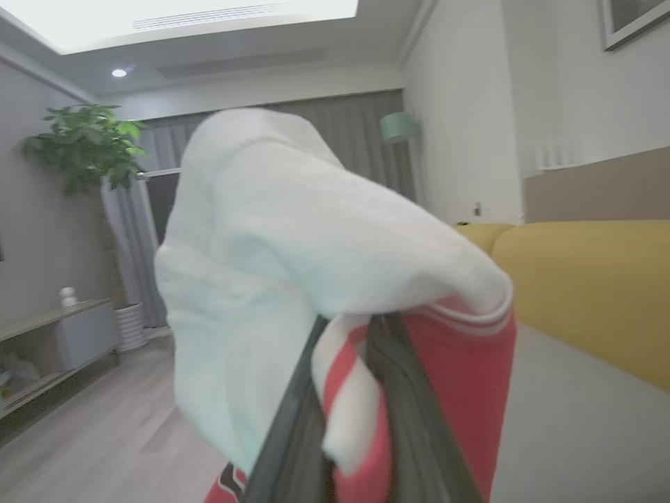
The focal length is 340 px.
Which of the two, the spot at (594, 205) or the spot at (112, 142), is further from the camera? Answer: The spot at (112, 142)
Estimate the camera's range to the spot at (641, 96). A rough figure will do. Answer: Approximately 1.2 metres
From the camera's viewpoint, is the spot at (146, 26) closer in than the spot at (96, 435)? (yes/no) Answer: No
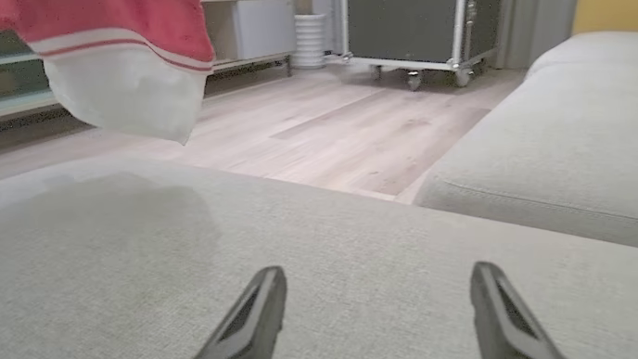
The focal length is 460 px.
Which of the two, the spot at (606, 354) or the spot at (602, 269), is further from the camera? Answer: The spot at (602, 269)
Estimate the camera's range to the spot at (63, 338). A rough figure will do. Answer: Approximately 0.3 metres
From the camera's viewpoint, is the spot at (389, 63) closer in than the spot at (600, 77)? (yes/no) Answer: No
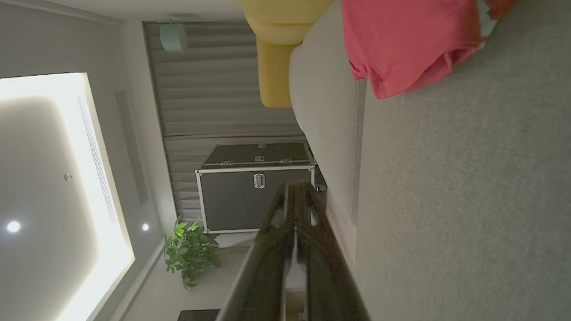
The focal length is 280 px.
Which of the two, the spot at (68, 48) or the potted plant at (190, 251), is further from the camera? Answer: The potted plant at (190, 251)
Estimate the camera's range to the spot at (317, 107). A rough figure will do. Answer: Approximately 0.9 metres
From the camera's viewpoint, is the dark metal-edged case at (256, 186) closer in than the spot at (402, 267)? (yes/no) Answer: No
